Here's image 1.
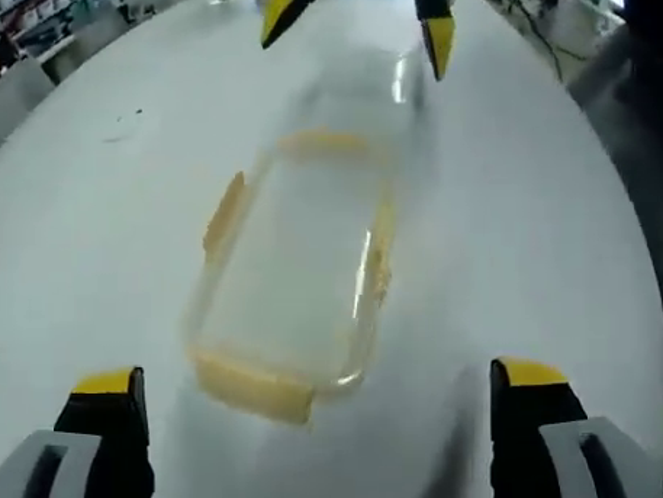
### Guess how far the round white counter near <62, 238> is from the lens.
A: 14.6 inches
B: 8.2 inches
B

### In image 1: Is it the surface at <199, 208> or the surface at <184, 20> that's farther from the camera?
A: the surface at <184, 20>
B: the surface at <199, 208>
A

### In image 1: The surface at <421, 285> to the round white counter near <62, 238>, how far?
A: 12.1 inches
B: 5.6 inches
A

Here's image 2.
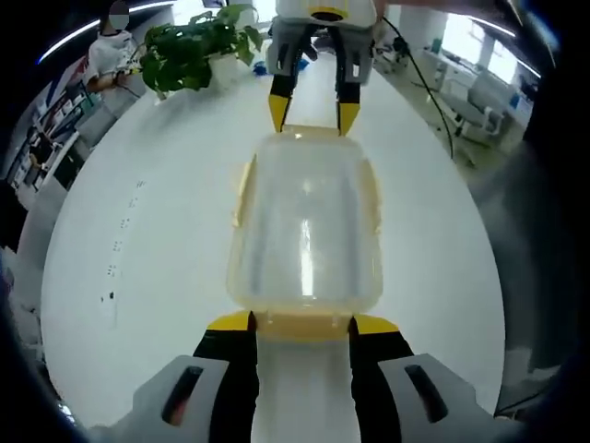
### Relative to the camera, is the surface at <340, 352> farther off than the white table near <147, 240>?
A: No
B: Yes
A

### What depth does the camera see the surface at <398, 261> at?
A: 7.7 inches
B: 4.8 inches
A

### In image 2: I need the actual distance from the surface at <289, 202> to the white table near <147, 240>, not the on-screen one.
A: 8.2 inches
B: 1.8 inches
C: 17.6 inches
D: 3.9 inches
A

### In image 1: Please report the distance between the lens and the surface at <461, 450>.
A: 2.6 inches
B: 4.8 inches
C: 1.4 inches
B

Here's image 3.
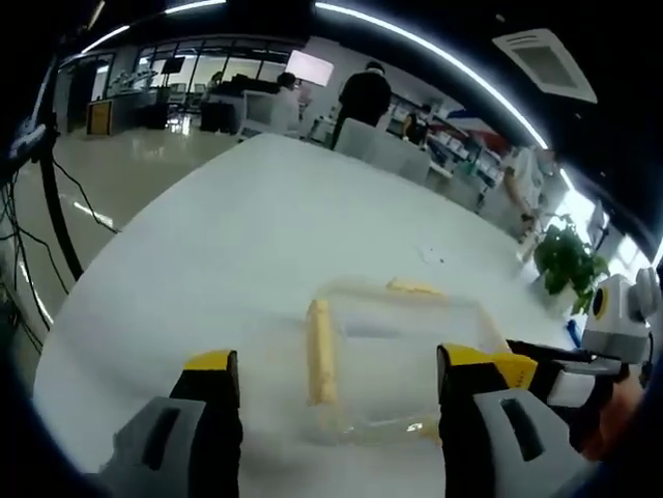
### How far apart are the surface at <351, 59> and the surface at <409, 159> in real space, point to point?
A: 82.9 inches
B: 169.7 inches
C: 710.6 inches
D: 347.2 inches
B

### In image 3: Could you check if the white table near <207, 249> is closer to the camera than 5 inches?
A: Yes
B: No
B

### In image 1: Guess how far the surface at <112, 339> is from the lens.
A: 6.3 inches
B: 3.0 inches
A

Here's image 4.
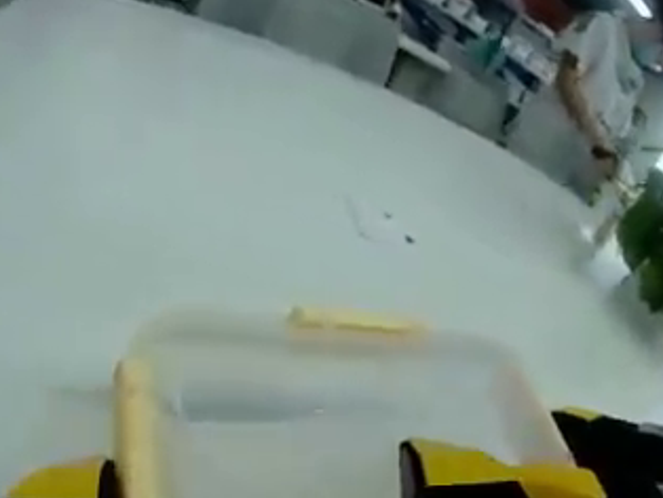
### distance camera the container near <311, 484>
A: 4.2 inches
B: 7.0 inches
B

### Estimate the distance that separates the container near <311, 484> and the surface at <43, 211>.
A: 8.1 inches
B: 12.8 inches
A

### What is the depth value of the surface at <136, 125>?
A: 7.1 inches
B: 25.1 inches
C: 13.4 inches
C

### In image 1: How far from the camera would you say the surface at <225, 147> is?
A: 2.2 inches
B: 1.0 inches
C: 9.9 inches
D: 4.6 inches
C

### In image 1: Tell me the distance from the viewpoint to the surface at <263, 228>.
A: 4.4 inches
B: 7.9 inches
B

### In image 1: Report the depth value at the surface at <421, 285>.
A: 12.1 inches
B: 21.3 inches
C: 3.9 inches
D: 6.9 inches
D

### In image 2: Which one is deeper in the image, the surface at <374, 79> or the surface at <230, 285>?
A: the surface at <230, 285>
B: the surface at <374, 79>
B

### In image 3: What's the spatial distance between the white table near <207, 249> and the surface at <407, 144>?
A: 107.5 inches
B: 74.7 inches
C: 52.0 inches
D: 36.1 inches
D

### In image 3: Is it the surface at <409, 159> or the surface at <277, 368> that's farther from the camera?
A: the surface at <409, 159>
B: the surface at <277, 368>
A

